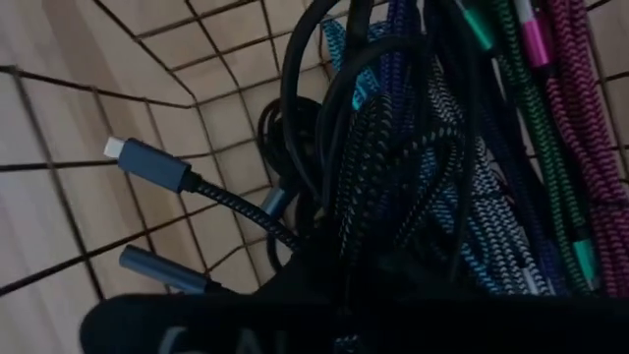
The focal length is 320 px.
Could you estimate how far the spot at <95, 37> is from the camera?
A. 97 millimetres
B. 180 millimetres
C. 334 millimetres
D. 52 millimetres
B
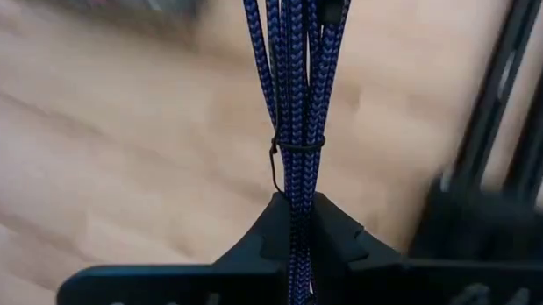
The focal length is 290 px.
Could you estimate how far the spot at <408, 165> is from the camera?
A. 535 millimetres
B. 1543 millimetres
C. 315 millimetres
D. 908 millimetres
C
